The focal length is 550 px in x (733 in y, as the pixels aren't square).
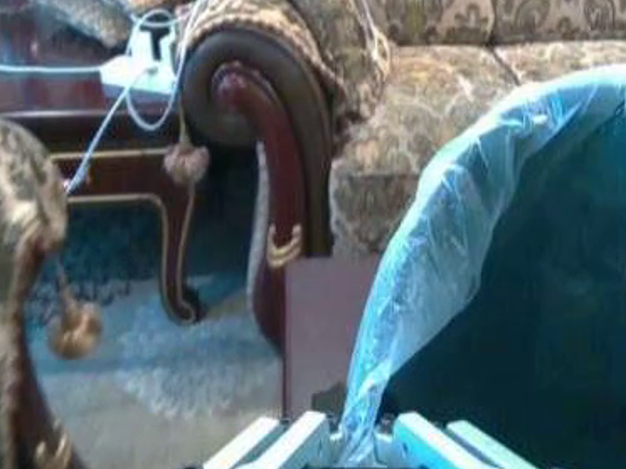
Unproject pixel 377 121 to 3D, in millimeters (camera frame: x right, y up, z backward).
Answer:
(151, 196, -1254)

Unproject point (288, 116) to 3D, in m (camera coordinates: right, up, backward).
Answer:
(-0.050, 0.189, -1.163)

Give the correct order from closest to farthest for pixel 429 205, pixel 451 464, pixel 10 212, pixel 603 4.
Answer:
pixel 451 464 < pixel 429 205 < pixel 10 212 < pixel 603 4

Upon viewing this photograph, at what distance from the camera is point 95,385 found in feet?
4.511

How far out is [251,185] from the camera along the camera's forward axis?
52.37 inches

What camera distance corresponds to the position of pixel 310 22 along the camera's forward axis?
4.076 feet

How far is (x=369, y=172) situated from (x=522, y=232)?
0.911m

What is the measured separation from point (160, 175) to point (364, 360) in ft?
3.844

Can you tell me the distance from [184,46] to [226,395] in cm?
62.4

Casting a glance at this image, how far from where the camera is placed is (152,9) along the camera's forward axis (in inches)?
53.87

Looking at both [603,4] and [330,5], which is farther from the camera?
[603,4]

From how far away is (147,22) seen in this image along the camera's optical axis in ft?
4.221

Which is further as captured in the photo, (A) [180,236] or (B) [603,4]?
(B) [603,4]

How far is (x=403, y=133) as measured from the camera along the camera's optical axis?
1.212 m

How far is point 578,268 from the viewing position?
0.282 meters

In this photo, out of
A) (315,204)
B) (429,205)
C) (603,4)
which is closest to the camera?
(429,205)

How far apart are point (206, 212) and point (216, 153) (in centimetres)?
15.9

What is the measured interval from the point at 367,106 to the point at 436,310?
1103mm

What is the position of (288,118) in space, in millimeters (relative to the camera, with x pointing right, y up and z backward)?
(-51, 187, -1164)

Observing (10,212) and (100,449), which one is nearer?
(10,212)

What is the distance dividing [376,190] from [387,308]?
0.997 m

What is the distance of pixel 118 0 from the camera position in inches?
54.20

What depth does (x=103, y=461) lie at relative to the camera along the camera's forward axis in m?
1.224
